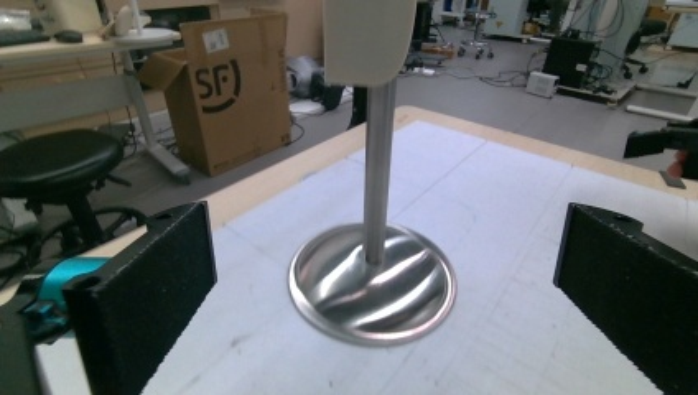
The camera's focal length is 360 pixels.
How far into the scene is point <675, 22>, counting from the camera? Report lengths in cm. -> 390.6 centimeters.
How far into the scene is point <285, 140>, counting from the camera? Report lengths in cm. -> 202.8 centimeters.
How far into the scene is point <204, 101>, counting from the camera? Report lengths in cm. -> 154.6 centimeters.
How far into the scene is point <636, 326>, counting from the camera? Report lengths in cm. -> 7.0 centimeters.
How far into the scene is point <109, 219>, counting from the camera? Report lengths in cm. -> 129.6 centimeters.
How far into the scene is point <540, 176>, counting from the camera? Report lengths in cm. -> 47.8 centimeters.
